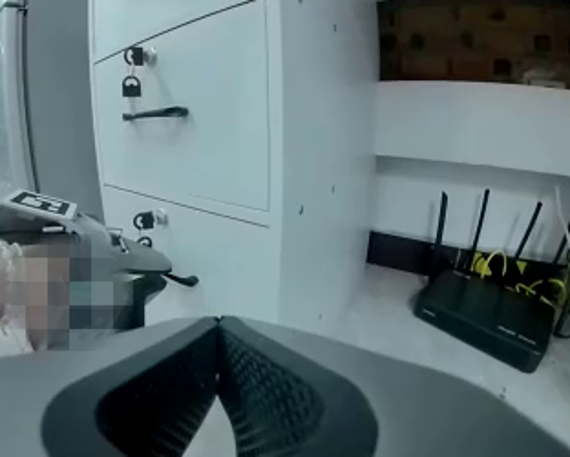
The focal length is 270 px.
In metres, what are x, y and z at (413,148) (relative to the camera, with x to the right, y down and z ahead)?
(0.254, -0.145, 0.518)

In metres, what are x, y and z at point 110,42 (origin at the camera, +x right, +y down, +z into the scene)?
(-0.219, -0.239, 0.259)

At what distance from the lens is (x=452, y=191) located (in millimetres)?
578

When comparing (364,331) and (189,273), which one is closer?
(189,273)

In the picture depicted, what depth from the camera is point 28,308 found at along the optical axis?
139 millimetres

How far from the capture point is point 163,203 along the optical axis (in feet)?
0.968

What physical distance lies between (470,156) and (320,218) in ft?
1.204

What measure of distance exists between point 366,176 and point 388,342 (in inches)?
11.32

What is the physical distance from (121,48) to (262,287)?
326 millimetres

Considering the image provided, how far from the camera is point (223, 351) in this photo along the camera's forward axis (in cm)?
10.2

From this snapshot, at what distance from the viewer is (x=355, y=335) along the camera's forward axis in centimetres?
48.4

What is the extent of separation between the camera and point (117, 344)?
0.077 m

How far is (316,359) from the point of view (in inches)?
3.36

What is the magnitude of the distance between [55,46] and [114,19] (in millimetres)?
427

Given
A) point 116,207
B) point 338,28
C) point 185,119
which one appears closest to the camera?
point 185,119

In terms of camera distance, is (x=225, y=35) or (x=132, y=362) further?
(x=225, y=35)

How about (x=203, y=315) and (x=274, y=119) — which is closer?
(x=274, y=119)

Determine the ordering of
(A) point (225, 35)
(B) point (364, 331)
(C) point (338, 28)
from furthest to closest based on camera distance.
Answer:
1. (B) point (364, 331)
2. (C) point (338, 28)
3. (A) point (225, 35)

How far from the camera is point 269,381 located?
8.4cm

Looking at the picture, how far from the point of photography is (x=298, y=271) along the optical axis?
0.925 feet

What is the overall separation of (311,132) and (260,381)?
0.701 feet

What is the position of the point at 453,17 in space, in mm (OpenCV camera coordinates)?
(407, -442, 487)

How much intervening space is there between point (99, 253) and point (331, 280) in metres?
0.306
